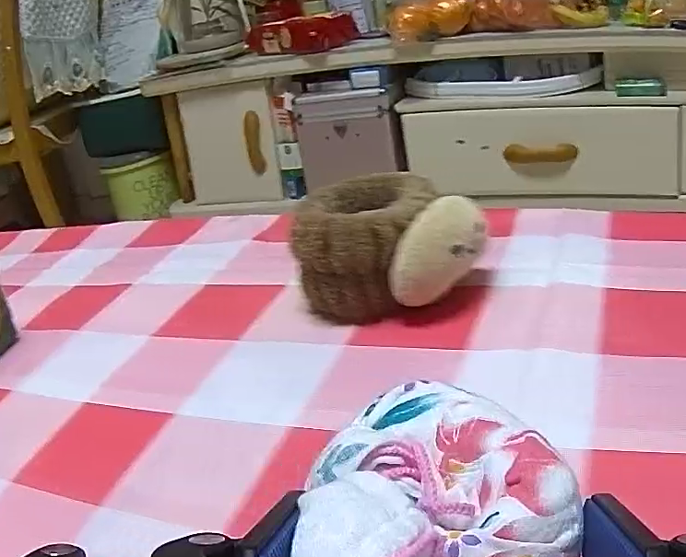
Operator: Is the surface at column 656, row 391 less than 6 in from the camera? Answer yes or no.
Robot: No
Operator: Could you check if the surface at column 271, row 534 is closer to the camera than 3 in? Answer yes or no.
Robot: No
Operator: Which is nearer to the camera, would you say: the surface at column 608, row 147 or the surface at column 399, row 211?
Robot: The surface at column 399, row 211
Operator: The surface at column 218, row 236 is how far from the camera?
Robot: About 17.0 in
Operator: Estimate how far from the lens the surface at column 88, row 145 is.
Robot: About 63.6 in
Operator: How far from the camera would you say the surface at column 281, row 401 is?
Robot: About 10.1 in
